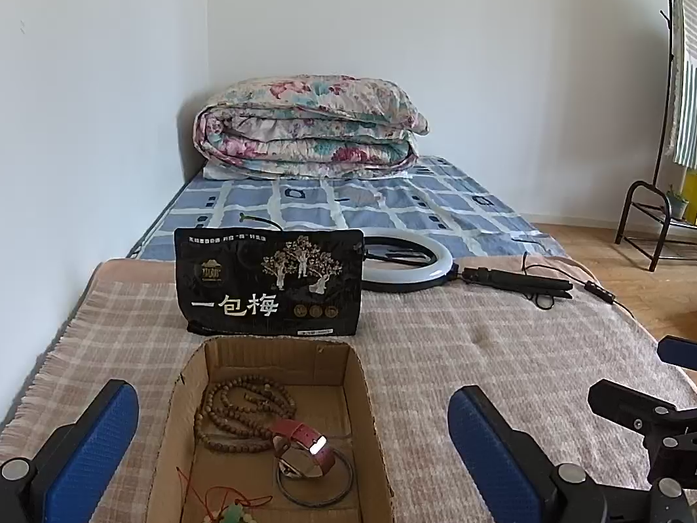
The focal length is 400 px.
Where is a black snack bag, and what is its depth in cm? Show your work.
Pixel: (238, 279)
Endpoints: (176, 281), (360, 282)
Size in pixels = sqrt((360 - 176)^2 + (282 - 281)^2) = 184 px
Actual size ≈ 23.5 cm
Distance = focal length * actual size / size in pixels = 400 * 23.5 / 184 = 51.1 cm
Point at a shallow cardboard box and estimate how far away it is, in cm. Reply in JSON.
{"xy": [321, 374], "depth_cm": 44.0}
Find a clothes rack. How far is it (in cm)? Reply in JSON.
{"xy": [620, 235], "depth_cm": 164.1}
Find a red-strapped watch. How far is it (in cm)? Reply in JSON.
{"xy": [296, 436], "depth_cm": 31.7}
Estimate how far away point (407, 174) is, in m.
1.369
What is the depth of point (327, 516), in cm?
29.9
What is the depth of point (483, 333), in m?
0.534
